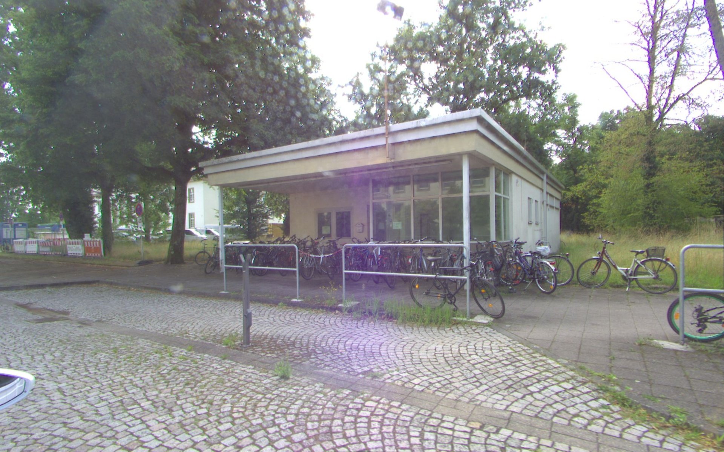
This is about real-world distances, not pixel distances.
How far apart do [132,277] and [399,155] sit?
1007 cm

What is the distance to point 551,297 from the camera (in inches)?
294

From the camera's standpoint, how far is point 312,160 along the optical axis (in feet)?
34.5

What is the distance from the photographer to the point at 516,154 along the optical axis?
11.3 meters

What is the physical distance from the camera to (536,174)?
14.6 m

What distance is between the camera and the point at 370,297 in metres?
7.91

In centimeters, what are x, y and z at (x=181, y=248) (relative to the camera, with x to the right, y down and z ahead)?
(-829, 68, 1697)

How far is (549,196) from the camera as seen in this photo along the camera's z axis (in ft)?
60.1

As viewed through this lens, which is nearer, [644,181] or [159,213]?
[644,181]

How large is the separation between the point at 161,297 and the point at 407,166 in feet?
23.1

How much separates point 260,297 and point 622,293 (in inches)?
304

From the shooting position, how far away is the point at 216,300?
8664 millimetres

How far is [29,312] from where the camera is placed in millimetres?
8332

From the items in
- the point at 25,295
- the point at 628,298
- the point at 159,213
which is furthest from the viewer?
the point at 159,213

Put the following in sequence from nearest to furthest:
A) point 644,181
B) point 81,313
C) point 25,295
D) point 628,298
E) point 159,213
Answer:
point 628,298 < point 81,313 < point 25,295 < point 644,181 < point 159,213

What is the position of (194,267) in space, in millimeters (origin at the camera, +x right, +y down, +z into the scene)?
(-6891, 1374, 15178)

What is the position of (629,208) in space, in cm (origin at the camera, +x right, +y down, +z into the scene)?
(1750, -152, 2421)

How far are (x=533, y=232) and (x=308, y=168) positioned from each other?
908 centimetres

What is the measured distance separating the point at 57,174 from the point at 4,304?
16257mm

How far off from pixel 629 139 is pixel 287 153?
20.7 metres

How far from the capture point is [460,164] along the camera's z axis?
379 inches

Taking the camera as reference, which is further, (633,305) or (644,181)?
(644,181)
